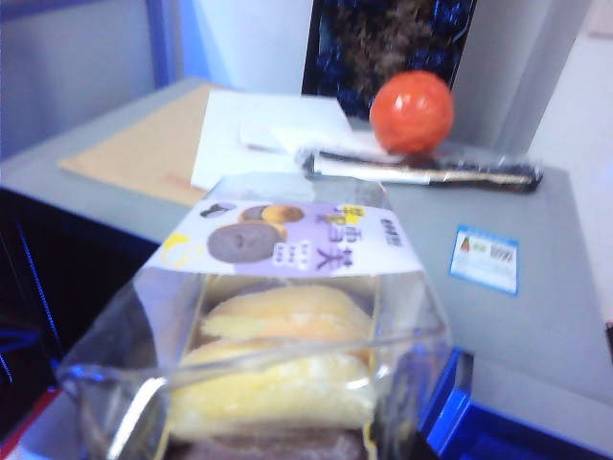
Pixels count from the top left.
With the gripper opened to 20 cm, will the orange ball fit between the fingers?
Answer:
Yes
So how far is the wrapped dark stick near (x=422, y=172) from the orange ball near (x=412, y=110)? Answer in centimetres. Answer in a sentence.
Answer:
Measured point to point, the wrapped dark stick and the orange ball are 5.5 cm apart.
